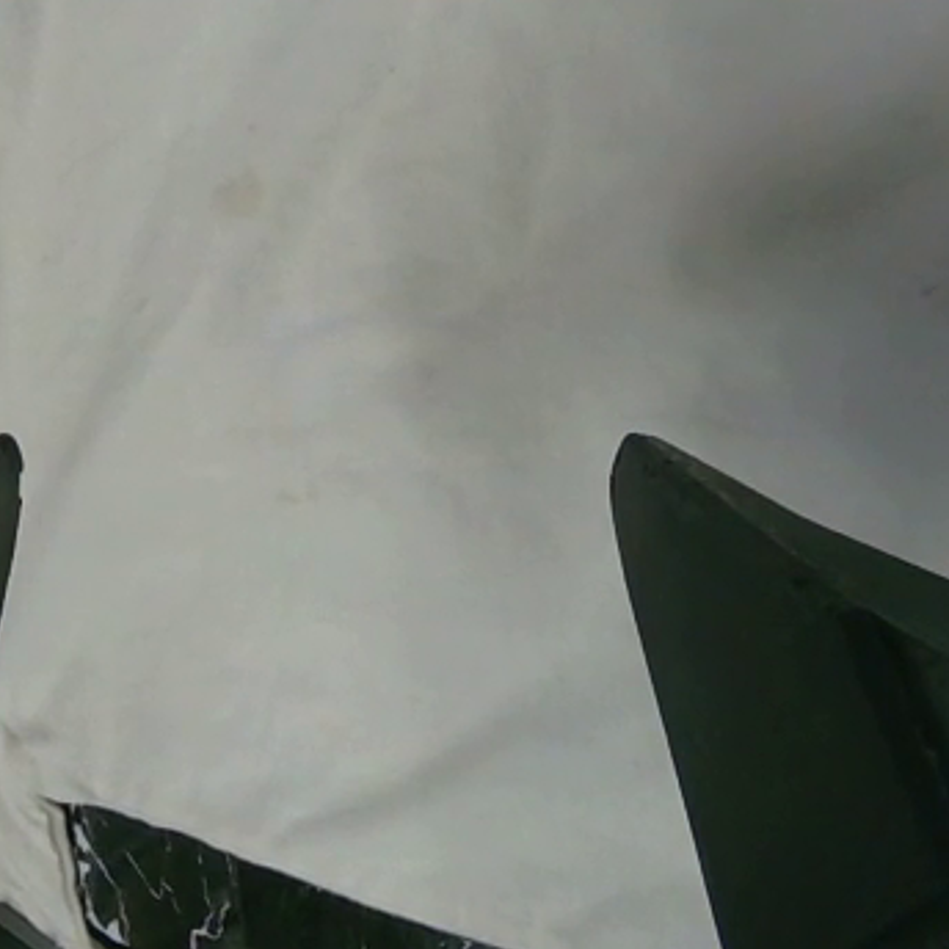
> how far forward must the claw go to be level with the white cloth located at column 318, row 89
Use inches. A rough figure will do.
Approximately 4 in
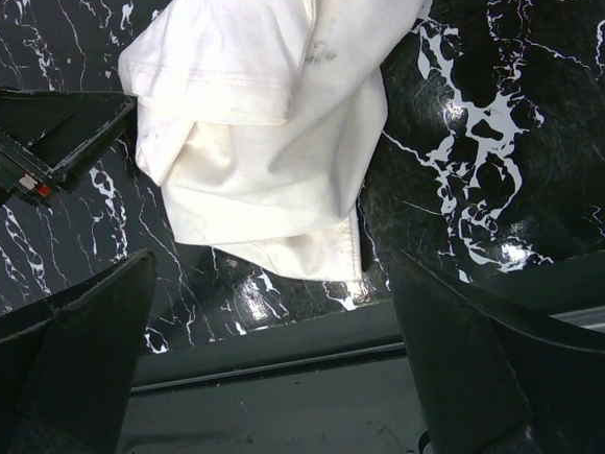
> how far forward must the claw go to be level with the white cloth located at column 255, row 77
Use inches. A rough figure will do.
Approximately 4 in
